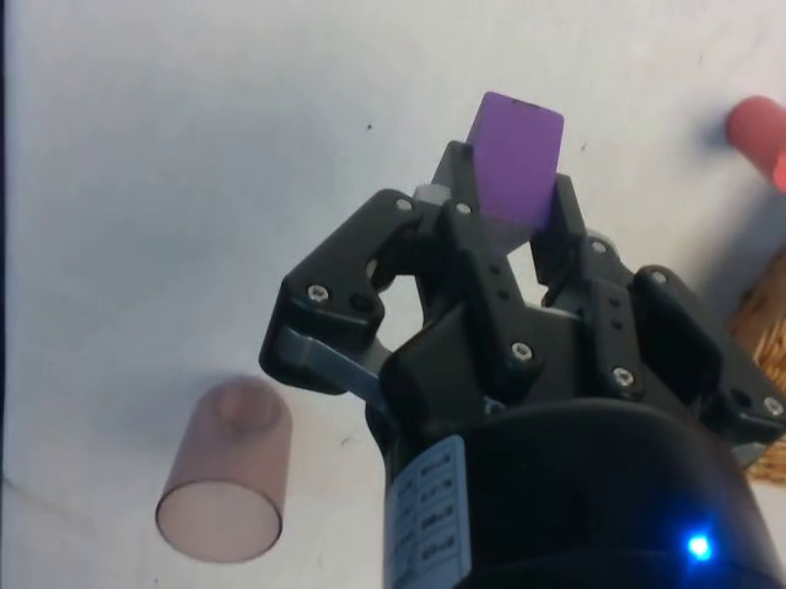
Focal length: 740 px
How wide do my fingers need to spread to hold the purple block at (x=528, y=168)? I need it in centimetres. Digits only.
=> 2.4
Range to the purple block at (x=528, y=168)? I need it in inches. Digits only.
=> 8.6
